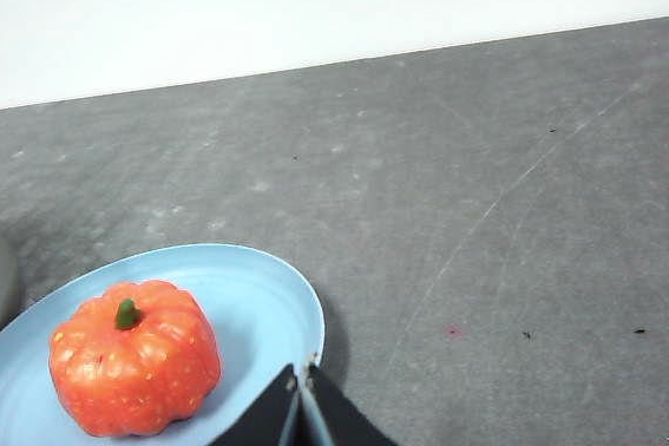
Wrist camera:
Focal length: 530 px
> For my lab report, what is the width of the orange pumpkin at pixel x=135, y=365? Round it.
Around 3 inches.
> So which is further, the blue plate at pixel x=6, y=435 or the orange pumpkin at pixel x=135, y=365?
The blue plate.
